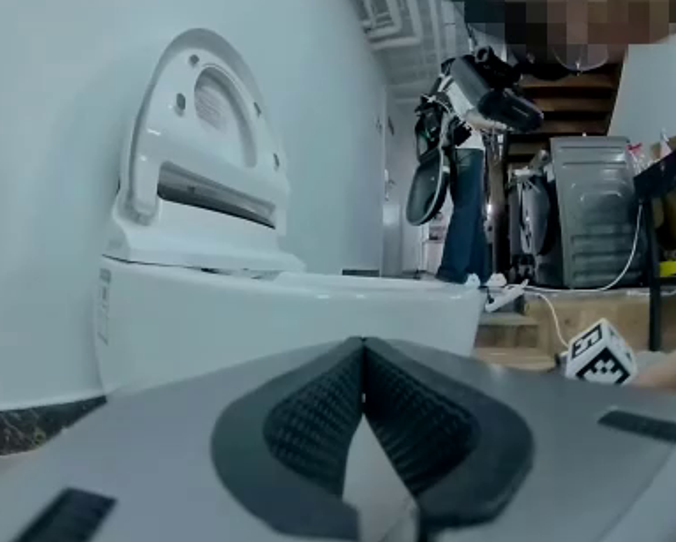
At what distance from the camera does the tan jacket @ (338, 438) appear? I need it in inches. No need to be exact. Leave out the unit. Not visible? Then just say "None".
None
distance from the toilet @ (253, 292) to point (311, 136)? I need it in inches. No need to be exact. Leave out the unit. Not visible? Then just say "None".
46
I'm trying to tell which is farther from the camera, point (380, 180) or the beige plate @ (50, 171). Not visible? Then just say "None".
None
